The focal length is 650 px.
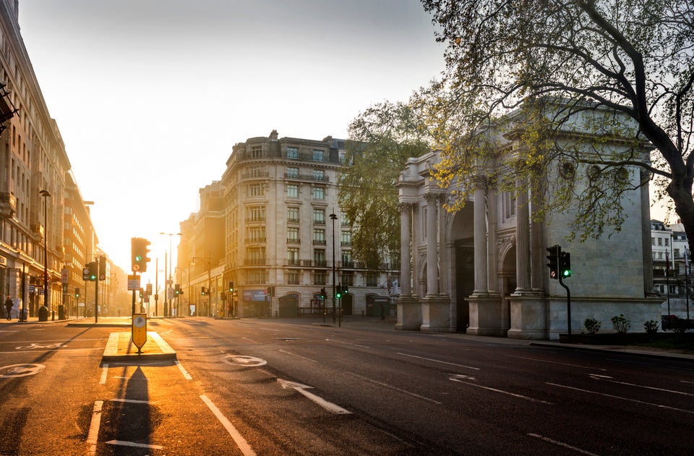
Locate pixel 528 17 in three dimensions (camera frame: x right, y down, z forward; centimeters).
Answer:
(609, -706, 2178)

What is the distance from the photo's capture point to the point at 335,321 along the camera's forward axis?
61.8 meters

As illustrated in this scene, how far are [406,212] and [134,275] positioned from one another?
2944 cm

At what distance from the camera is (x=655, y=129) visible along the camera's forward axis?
22078mm

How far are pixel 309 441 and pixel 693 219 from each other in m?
18.9

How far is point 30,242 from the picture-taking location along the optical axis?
6594cm

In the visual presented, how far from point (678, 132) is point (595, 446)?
19.1 metres

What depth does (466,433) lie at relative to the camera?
7.82 meters

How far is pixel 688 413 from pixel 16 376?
12.6 m

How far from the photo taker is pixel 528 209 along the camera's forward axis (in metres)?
33.6

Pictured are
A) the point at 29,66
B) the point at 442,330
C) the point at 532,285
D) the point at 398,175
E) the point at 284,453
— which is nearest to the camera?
the point at 284,453

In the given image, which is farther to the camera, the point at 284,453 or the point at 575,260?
the point at 575,260

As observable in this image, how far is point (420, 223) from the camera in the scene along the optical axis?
4691cm

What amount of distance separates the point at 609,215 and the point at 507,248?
18.5 feet

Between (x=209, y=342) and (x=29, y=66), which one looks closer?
(x=209, y=342)

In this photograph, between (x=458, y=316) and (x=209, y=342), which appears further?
(x=458, y=316)

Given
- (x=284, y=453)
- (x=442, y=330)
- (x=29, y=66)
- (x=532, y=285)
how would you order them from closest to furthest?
(x=284, y=453) < (x=532, y=285) < (x=442, y=330) < (x=29, y=66)

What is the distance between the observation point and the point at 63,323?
45.3 metres

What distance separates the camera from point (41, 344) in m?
22.2

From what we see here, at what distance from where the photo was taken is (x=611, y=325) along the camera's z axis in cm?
3366

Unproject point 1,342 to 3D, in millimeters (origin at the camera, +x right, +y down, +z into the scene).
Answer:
(-12197, 4049, 22891)

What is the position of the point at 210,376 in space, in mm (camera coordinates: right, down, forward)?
(-2789, 3040, 13258)

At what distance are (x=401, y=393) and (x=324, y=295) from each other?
4217cm
